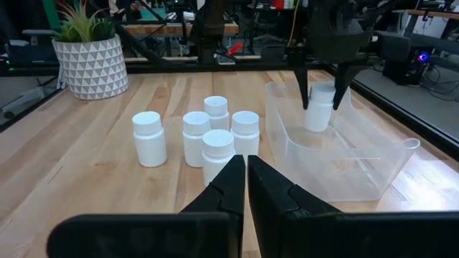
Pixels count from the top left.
Can you confirm the outer bottle at column 148, row 130 lies to the right of the end effector? -> no
Work out how far the gripper fingertips are from the cap at column 246, row 118. I need it in mm. -> 199 millimeters
Tell me how much farther the gripper must advance to line up with the outer bottle at column 148, row 130. I need it in mm. -> 184 millimeters
